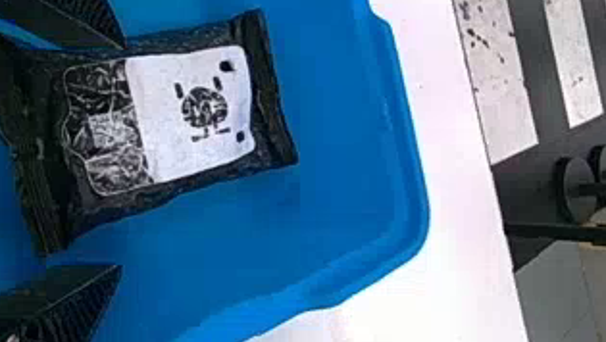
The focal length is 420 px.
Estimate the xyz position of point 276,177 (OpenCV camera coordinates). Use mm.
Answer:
(-17, 4, 251)

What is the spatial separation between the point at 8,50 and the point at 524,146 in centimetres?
203.5

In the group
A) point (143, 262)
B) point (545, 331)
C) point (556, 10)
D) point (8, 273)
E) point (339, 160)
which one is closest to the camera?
point (8, 273)

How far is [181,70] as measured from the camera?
19.2cm

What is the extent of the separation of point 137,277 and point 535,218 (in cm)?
203.3

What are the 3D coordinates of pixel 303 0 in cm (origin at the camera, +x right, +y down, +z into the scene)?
(0.0, -9.1, 22.0)

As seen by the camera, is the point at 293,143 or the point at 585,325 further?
the point at 585,325

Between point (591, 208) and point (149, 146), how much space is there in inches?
96.57

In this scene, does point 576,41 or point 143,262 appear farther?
point 576,41

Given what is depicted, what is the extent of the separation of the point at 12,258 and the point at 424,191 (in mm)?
194

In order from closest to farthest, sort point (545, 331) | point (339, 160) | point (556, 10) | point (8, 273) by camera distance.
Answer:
point (8, 273)
point (339, 160)
point (545, 331)
point (556, 10)

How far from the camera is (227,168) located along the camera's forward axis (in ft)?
0.683

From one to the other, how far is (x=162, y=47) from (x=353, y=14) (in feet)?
0.309

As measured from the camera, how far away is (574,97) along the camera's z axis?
2.189m

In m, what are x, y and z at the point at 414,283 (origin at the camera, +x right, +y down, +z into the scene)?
(0.082, 0.083, 0.319)

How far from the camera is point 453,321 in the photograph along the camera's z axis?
0.342 metres

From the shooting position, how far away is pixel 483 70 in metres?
1.734

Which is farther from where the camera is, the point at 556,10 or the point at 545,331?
the point at 556,10

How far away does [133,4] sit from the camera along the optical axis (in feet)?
0.690

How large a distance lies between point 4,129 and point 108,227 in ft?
0.223

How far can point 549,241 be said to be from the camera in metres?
1.959

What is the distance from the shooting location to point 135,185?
17.9cm

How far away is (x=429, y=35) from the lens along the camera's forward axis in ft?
1.133
